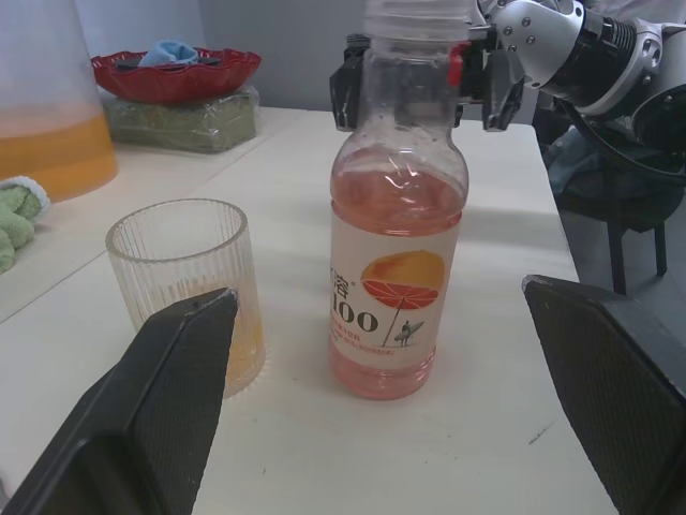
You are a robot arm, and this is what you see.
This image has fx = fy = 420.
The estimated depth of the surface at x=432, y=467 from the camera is 7.9 in.
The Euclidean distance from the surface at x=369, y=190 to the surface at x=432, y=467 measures 5.3 in.
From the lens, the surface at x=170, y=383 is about 2.6 in away.
